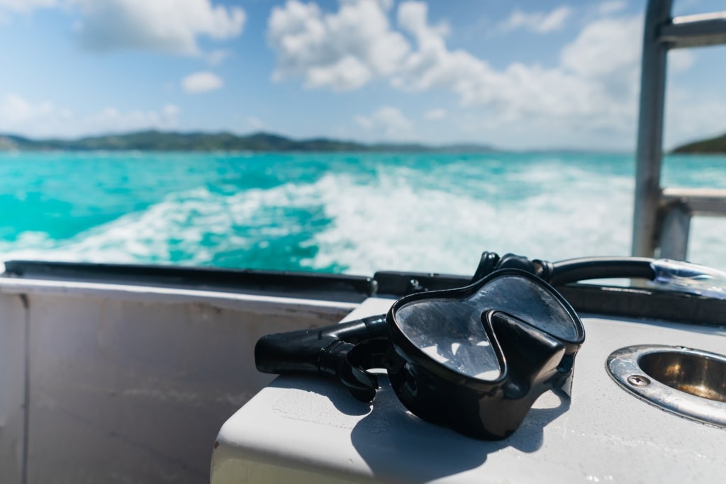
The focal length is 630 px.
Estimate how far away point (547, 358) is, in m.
0.464
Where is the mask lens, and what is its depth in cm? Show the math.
Pixel: (466, 326)
Opposite edges: (405, 336), (566, 307)
Size in pixels = sqrt((566 - 405)^2 + (336 - 307)^2) = 164 px
Actual size ≈ 13.5 cm
Depth = focal length * actual size / size in pixels = 630 * 13.5 / 164 = 51.9 cm
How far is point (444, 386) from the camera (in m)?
0.453
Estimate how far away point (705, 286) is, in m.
0.747
